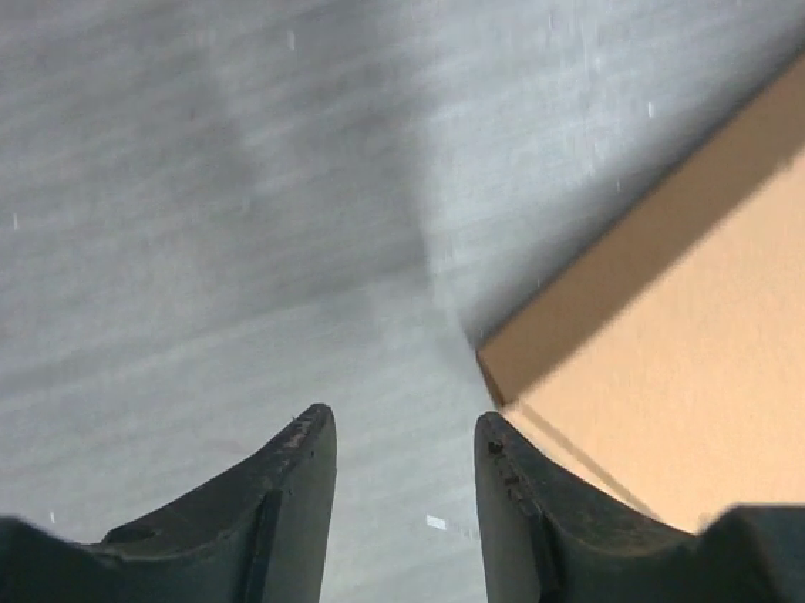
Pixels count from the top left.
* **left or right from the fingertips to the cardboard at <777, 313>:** Right.
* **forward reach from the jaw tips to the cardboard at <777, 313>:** 3.2 cm.
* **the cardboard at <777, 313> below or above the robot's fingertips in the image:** Above.
